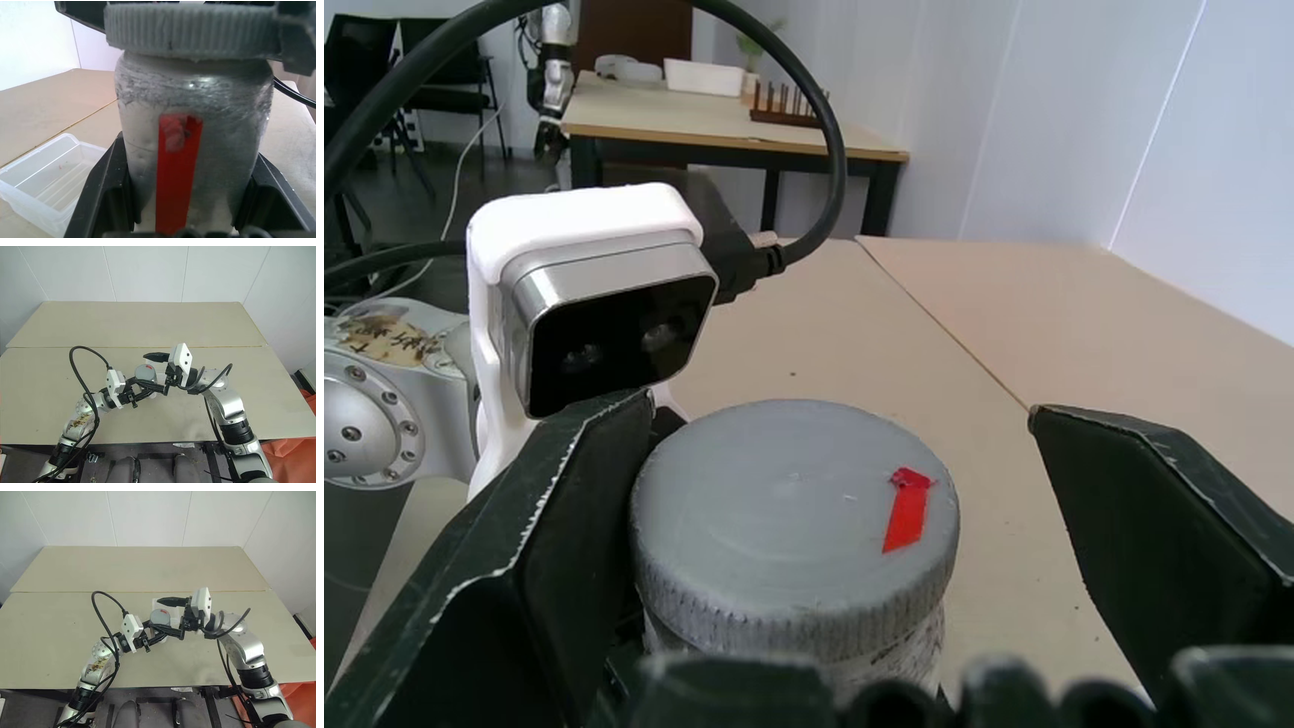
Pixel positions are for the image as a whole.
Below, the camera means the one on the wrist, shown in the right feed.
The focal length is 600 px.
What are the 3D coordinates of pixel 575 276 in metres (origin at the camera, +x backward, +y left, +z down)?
(-0.112, 0.043, -0.016)

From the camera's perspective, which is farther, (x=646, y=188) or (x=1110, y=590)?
(x=646, y=188)

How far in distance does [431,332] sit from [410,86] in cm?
10.4

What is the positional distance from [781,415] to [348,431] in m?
0.179

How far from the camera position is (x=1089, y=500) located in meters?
0.086

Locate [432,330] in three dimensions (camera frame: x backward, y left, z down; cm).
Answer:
(-20.9, 13.0, -1.1)

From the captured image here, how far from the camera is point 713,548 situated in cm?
7.2

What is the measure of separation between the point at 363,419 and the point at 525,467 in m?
0.168

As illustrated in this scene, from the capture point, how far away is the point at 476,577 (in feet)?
0.182

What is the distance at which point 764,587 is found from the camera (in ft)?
0.220

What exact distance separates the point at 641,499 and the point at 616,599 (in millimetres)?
13

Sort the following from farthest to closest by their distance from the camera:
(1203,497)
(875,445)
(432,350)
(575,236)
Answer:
(432,350)
(575,236)
(875,445)
(1203,497)

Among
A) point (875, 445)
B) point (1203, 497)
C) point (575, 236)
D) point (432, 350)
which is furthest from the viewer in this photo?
point (432, 350)

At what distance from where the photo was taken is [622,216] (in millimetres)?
124

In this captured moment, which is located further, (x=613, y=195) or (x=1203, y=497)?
(x=613, y=195)

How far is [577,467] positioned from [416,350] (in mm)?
164

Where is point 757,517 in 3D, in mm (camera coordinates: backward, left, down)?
(-76, 6, 19)

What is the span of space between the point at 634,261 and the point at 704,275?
0.58 inches

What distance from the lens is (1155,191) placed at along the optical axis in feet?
2.560

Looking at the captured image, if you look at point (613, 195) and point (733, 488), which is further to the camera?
point (613, 195)

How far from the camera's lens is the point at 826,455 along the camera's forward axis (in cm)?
8.6

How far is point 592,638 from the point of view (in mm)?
70

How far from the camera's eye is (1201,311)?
71.2 cm
